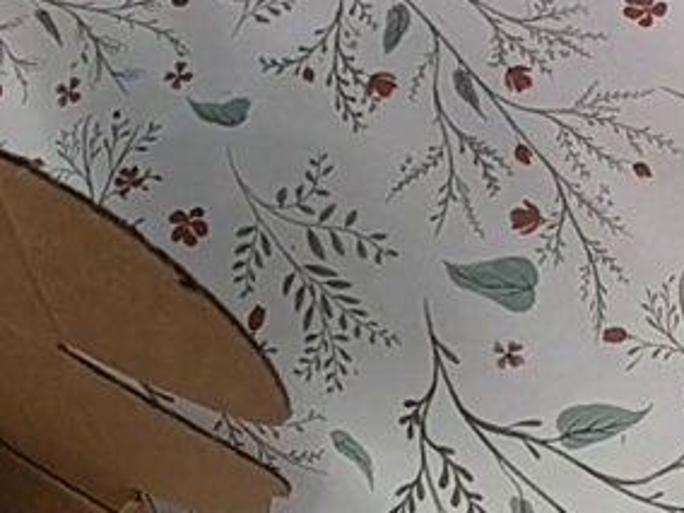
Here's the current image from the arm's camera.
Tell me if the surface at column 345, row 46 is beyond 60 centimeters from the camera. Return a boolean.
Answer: false
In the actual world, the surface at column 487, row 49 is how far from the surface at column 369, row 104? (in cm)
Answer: Around 5.1 centimeters, point to point.
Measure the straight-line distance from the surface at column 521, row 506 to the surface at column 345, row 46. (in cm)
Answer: About 18.9 centimeters.
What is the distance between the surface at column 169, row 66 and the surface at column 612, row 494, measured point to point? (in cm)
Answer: ~24.6 centimeters
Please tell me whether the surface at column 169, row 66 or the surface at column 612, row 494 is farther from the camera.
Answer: The farther one is the surface at column 169, row 66.
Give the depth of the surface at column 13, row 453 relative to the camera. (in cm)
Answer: 28.8 centimeters, roughly.
